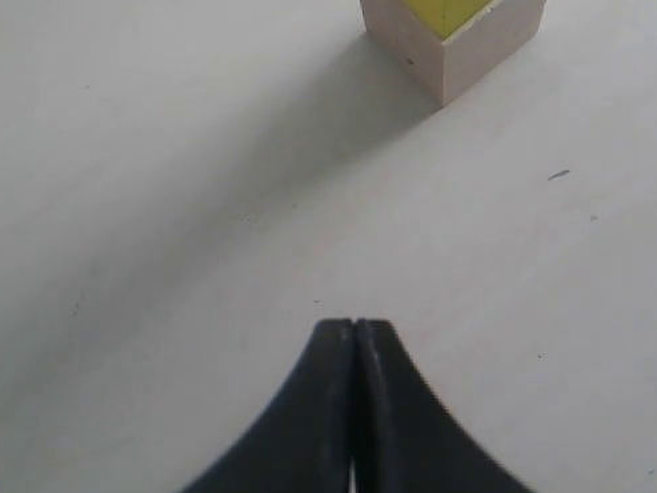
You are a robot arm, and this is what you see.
Using depth, how far is the spot at pixel 228,184 from the spot at pixel 609,448?
a. 265 mm b. 159 mm

a

How far is the spot at pixel 609,448 from me, looking through this camera?
a. 229 mm b. 353 mm

b

Quick check: how far is the spot at pixel 520,168 from the spot at pixel 649,20?
a. 126 mm b. 90 mm

a

Give me the range from the camera to the spot at pixel 228,184.
a. 419 mm b. 274 mm

a

How much is the distance from the spot at pixel 593,387 to the spot at pixel 576,27?
a. 119 mm b. 64 mm c. 219 mm d. 35 mm

c

What's the depth of the spot at pixel 460,303 in this frame?
a. 2500 mm b. 713 mm c. 381 mm d. 1335 mm

c

Depth to the spot at pixel 649,20, please.
a. 643 mm b. 1044 mm c. 396 mm d. 244 mm

c

